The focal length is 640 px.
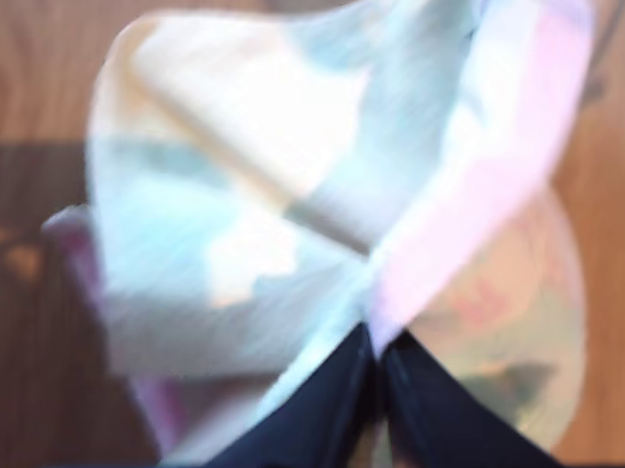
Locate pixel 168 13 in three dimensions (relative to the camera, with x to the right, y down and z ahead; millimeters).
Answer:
(-56, -86, 251)

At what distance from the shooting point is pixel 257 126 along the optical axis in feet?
0.771

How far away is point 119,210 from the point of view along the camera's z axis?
0.227 metres

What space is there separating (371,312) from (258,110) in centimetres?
13.2

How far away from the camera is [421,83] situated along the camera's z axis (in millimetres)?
238

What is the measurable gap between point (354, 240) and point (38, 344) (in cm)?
11.4

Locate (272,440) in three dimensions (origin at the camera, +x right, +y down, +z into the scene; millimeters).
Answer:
(-5, 28, 88)

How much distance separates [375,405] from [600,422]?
147mm

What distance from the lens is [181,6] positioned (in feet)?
0.828

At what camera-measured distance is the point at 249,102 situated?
237 millimetres

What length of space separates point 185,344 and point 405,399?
12.9 centimetres

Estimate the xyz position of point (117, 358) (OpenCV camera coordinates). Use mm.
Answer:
(-65, 42, 224)

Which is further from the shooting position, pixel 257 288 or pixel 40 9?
pixel 40 9

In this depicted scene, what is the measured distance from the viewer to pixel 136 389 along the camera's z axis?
0.226 m

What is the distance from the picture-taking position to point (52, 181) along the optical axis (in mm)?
239

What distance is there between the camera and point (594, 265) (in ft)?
0.784

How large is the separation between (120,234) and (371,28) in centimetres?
12.2

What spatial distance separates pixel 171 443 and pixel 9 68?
0.150 meters

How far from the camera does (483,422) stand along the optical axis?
0.090 metres
